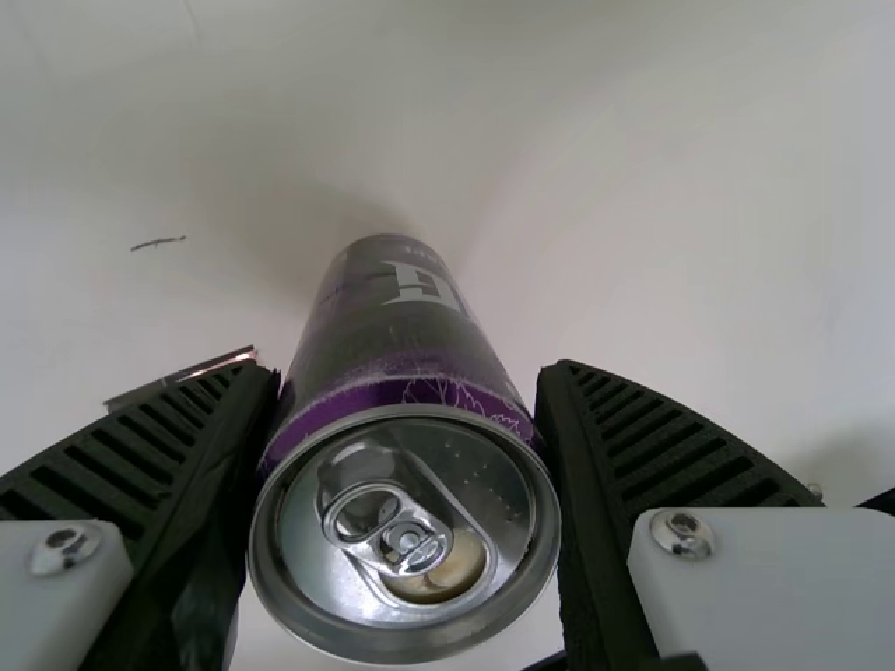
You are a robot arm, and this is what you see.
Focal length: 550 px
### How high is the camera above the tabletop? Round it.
25cm

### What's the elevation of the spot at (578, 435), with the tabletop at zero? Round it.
16cm

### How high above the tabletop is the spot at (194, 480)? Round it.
17cm

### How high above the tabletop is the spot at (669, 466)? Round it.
18cm

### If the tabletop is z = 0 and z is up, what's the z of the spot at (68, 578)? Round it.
19cm

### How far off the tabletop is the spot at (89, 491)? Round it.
17cm

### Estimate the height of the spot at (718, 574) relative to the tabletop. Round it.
20cm

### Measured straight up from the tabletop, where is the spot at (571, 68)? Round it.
0cm

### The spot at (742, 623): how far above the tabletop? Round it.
20cm

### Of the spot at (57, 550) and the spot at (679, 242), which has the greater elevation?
the spot at (57, 550)

